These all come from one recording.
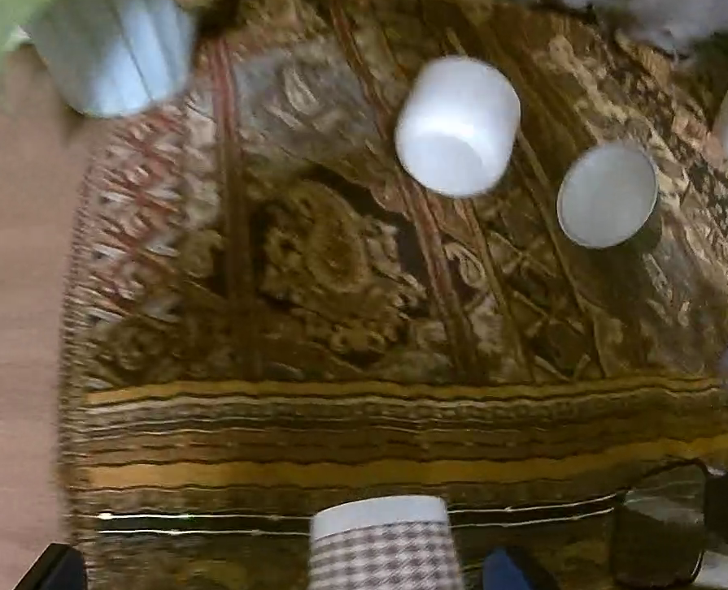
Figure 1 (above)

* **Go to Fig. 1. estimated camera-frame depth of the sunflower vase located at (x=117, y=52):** 25.4 centimetres.
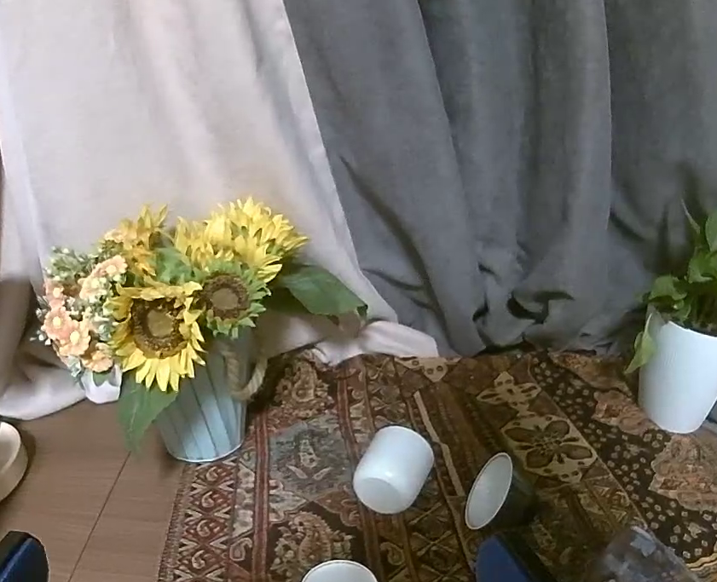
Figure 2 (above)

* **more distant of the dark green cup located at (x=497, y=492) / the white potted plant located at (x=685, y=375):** The white potted plant.
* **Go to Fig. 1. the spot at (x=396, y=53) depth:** 37.7 centimetres.
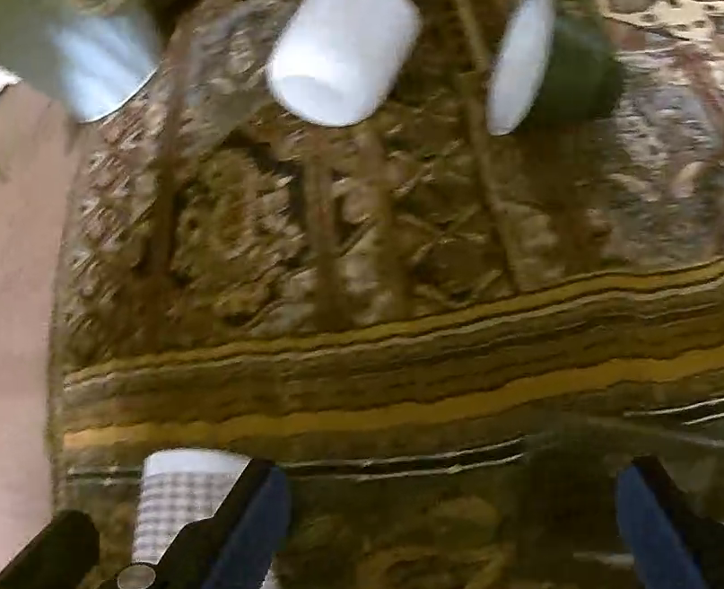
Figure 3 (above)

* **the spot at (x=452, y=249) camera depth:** 25.0 centimetres.
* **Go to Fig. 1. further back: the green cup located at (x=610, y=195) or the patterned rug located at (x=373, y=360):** The green cup.
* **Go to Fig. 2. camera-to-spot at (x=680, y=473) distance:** 51.0 centimetres.
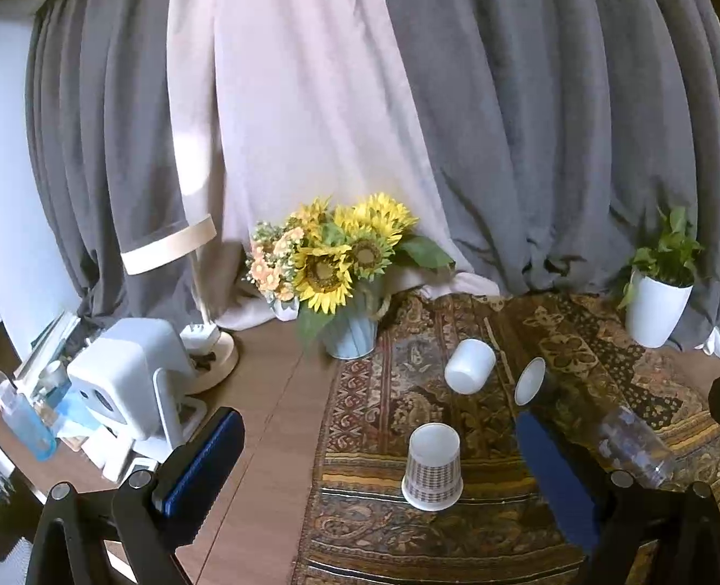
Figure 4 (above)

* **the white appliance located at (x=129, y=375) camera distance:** 34.1 centimetres.
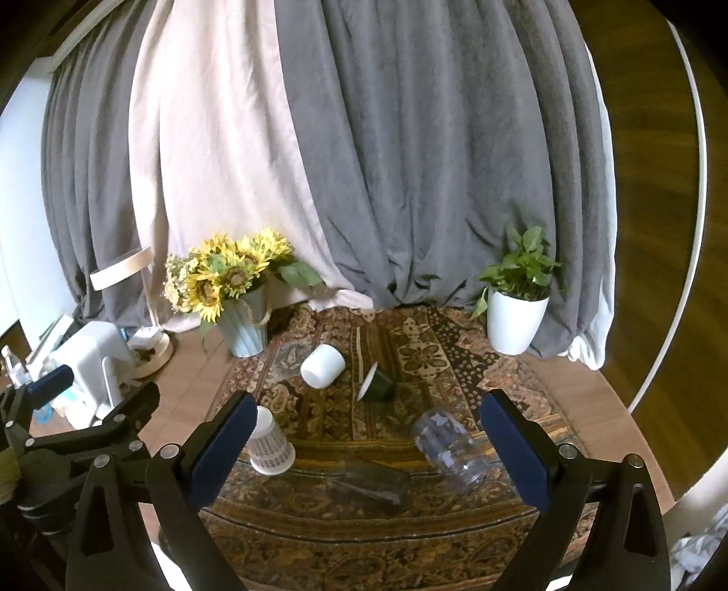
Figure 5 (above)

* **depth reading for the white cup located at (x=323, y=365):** 49.4 centimetres.
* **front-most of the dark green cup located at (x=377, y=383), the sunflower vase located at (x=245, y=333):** The dark green cup.
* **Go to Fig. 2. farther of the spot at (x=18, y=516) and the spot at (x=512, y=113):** The spot at (x=512, y=113).
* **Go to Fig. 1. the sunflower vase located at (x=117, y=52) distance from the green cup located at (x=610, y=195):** 30.3 centimetres.
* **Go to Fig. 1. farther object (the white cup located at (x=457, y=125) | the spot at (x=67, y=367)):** The white cup located at (x=457, y=125).
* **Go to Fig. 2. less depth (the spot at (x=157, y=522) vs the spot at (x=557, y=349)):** The spot at (x=157, y=522).
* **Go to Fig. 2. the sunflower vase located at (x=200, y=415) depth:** 51.3 centimetres.
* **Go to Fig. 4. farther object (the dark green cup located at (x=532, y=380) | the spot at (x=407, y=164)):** The spot at (x=407, y=164).
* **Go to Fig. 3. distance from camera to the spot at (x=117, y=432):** 27.2 centimetres.
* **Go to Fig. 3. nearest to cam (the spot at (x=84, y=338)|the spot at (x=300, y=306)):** The spot at (x=300, y=306).
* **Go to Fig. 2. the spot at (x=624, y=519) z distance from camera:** 45.1 centimetres.
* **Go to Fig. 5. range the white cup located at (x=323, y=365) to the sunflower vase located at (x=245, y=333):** 20.4 centimetres.
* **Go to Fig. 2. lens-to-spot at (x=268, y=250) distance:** 50.8 centimetres.
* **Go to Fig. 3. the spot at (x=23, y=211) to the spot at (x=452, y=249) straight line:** 34.8 centimetres.
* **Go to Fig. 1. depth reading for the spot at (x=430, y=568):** 13.9 centimetres.
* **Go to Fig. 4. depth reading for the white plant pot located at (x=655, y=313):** 42.8 centimetres.
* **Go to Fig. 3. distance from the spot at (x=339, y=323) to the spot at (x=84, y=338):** 16.7 centimetres.
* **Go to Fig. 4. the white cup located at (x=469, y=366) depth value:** 44.5 centimetres.
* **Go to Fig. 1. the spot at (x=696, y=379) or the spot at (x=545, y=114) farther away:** The spot at (x=545, y=114).
